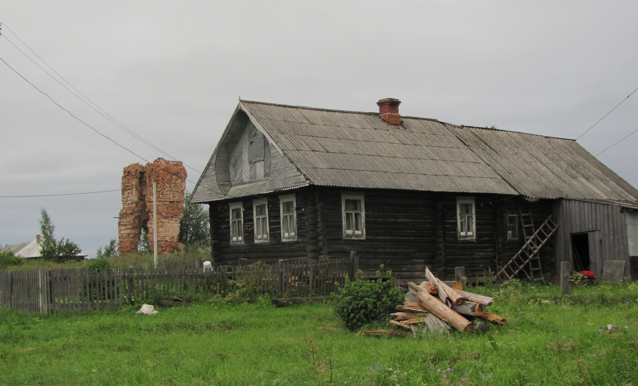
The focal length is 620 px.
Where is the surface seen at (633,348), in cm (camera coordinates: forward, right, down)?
(671, 341, 168)

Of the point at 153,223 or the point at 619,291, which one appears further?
the point at 153,223

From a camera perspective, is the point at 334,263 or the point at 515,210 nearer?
the point at 334,263

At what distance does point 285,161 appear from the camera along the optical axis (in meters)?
17.6

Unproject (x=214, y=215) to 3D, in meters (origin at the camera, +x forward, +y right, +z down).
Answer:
(21.98, -3.72, 0.81)

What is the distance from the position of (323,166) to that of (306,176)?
123cm

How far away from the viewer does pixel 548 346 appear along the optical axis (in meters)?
7.28

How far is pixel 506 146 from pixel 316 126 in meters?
9.11

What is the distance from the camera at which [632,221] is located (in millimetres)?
19328

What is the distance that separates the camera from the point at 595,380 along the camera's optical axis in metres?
6.17

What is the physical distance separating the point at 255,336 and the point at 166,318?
286 centimetres

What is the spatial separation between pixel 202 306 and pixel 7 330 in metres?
4.10

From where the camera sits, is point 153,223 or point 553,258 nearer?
point 553,258

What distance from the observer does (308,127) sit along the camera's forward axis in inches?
802

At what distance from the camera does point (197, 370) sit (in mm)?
7695

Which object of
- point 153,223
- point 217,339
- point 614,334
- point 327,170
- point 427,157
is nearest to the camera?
point 614,334

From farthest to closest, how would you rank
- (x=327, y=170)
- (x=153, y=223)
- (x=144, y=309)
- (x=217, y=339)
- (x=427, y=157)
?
(x=153, y=223) > (x=427, y=157) > (x=327, y=170) > (x=144, y=309) > (x=217, y=339)

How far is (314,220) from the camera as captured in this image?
17.5 m

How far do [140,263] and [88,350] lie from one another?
20.9 meters

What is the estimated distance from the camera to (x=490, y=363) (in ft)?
22.7

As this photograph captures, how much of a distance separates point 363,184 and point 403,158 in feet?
10.8

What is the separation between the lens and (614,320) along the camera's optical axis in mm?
9234

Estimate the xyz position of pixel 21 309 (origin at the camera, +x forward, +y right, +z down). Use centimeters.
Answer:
(1464, -701, 274)
